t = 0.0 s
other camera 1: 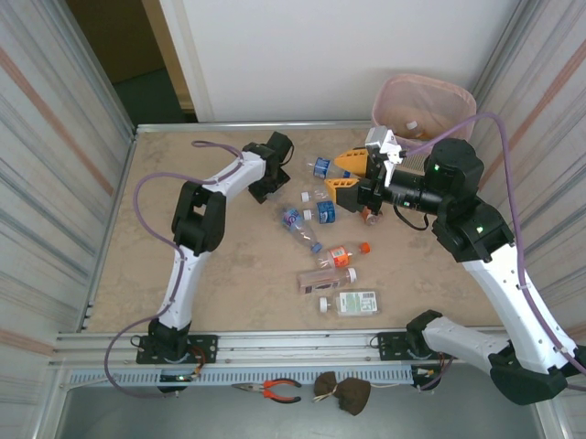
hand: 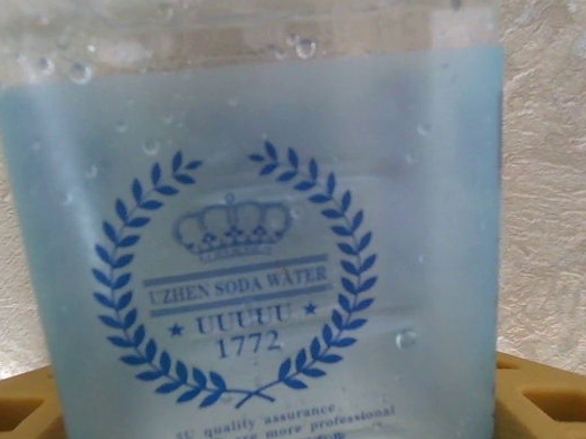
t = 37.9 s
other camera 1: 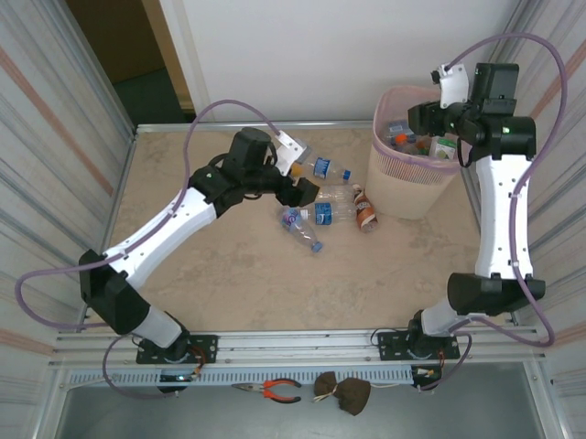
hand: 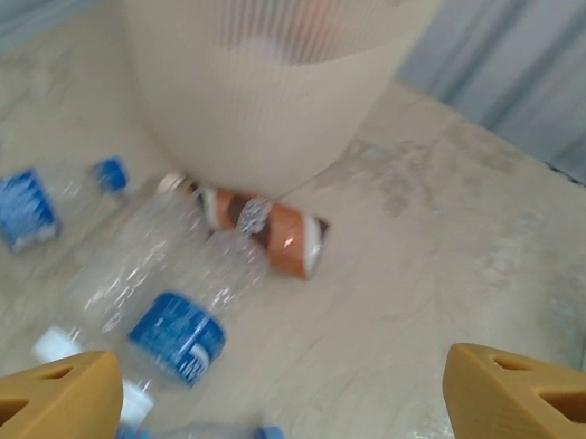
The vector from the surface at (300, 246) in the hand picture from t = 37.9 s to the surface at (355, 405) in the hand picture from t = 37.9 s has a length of 14.3 centimeters.
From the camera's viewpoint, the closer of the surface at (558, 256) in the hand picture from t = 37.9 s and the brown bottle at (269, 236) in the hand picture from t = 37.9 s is the brown bottle at (269, 236) in the hand picture from t = 37.9 s.
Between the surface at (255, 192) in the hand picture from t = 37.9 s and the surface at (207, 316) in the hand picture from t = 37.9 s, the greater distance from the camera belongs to the surface at (255, 192) in the hand picture from t = 37.9 s.
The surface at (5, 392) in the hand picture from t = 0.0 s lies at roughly 7.1 centimeters from the camera.
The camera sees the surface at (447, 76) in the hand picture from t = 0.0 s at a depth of 5.6 centimeters.
